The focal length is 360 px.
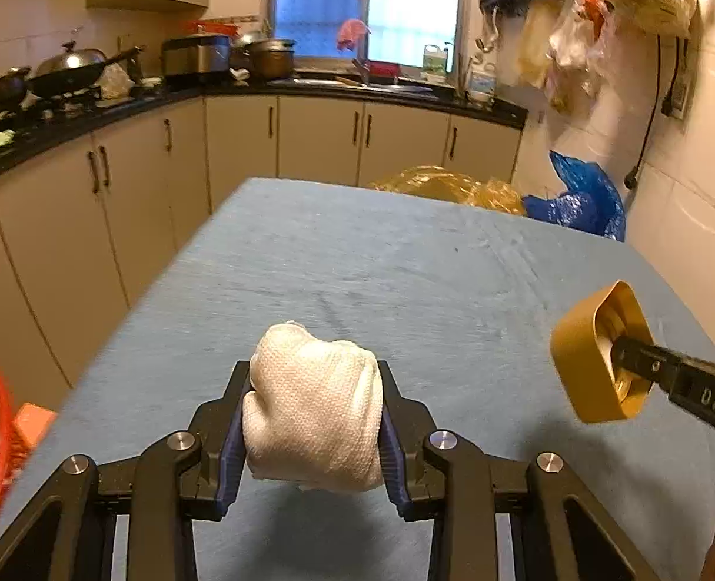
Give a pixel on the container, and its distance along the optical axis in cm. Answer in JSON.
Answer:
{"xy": [592, 350], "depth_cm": 14.1}

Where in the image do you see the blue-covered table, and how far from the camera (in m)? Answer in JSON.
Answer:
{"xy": [373, 262], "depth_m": 0.361}

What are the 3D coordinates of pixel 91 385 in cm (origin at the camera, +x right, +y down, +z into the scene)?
(-17.2, 6.5, 18.5)

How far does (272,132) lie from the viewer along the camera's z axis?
1.46 metres

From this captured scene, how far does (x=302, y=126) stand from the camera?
1439mm

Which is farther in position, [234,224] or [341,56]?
[341,56]

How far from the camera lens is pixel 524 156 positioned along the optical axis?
1372mm

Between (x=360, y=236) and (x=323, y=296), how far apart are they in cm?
12.1

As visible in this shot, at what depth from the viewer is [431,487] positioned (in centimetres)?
6.7

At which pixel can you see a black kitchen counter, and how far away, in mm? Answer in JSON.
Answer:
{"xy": [39, 138], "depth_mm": 547}

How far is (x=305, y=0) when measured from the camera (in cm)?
162.8

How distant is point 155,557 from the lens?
0.04 metres

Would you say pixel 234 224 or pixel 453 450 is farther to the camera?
pixel 234 224

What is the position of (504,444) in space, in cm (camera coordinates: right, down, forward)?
(9.7, 9.9, 20.6)

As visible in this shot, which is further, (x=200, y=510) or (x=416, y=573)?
(x=416, y=573)

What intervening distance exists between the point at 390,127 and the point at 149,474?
5.107 ft

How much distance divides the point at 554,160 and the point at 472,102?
86.2 centimetres

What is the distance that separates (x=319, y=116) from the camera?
1.41m

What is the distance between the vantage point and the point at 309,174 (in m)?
1.56

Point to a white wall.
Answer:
[714,192]

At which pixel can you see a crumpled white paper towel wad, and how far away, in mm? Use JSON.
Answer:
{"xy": [315, 404], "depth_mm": 84}

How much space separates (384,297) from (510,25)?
1.78 meters
